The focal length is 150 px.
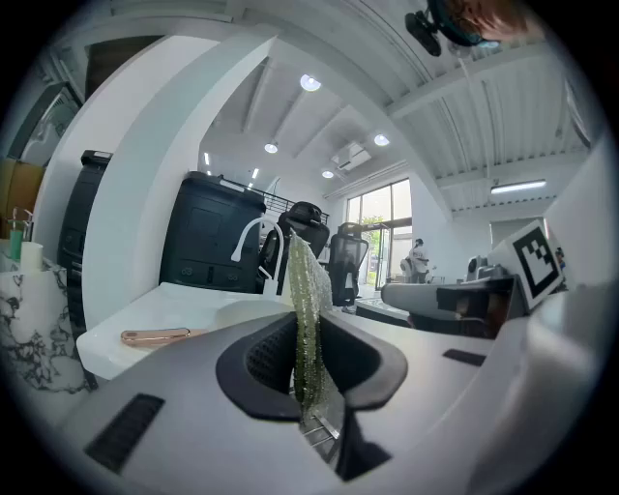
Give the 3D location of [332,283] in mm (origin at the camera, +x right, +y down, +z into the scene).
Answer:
(253, 414, 1413)

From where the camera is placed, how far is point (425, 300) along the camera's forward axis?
106mm

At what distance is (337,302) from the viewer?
137.0 cm

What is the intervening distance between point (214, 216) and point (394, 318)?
107.6cm

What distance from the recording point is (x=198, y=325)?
308 millimetres

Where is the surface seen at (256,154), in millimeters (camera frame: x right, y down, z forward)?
(-1973, -3490, 5085)

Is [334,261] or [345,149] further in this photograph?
[345,149]

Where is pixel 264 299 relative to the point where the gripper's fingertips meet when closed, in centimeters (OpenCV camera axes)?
(-18.2, 18.1, 45.5)

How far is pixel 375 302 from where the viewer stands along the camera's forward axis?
0.902 meters

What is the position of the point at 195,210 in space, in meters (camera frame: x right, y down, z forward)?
(-0.535, -0.155, 0.597)

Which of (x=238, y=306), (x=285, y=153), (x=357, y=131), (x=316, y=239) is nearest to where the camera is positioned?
(x=238, y=306)

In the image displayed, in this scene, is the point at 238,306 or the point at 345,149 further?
the point at 345,149

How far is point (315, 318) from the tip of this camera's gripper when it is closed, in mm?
14

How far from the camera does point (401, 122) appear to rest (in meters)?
1.351

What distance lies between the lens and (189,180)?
54.6cm

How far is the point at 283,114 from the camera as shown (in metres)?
3.947

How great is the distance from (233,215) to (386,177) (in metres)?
6.128

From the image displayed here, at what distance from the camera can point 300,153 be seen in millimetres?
5533

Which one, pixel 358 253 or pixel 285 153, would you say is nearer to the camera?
pixel 358 253

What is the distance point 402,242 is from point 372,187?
2751 millimetres

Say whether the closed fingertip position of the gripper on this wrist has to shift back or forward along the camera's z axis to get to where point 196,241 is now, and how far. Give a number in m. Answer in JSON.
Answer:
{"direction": "forward", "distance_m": 0.488}

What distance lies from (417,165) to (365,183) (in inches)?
167.86

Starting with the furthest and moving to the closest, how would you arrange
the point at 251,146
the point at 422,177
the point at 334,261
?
the point at 251,146
the point at 422,177
the point at 334,261

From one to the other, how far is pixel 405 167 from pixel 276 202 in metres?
5.263

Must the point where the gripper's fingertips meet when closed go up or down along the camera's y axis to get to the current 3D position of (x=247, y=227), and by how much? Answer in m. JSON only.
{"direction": "up", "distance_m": 0.103}

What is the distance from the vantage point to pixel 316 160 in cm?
588.9

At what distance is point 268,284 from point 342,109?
16.720 ft
